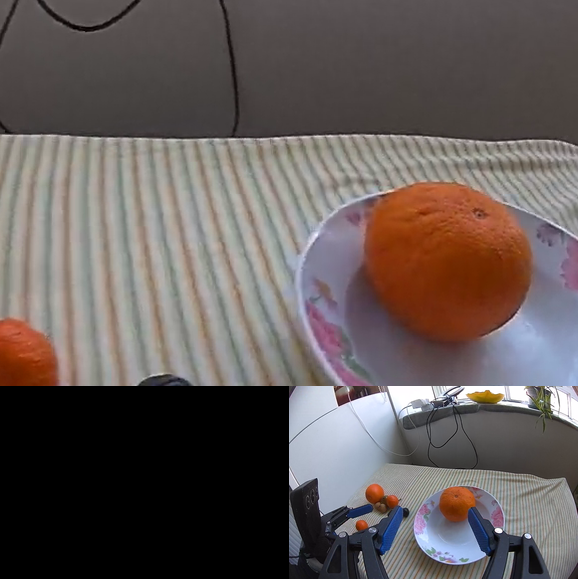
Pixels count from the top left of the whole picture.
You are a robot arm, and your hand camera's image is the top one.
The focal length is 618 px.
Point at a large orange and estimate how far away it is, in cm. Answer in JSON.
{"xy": [448, 260], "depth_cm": 23.1}
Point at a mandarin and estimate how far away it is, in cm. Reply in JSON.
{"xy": [9, 372], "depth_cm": 18.8}
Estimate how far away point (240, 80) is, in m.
0.574
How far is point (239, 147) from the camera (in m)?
0.371
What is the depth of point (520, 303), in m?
0.242
